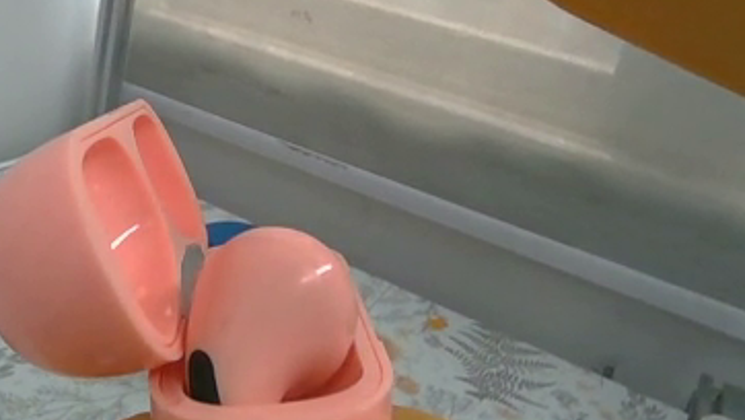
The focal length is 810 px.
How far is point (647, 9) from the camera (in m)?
0.09
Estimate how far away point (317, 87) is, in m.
0.95
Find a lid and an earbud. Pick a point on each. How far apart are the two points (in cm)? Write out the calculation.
Lid: at (87, 231), depth ≈ 6.4 cm
Earbud: at (274, 303), depth ≈ 6.8 cm
Difference across the image ≈ 1.6 cm
Depth difference = 6.8 − 6.4 = 0.4 cm
Straight-line distance = √(difference across the image² + depth difference²) = √(1.6² + 0.4²) = 1.6 cm
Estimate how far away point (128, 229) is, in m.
0.08
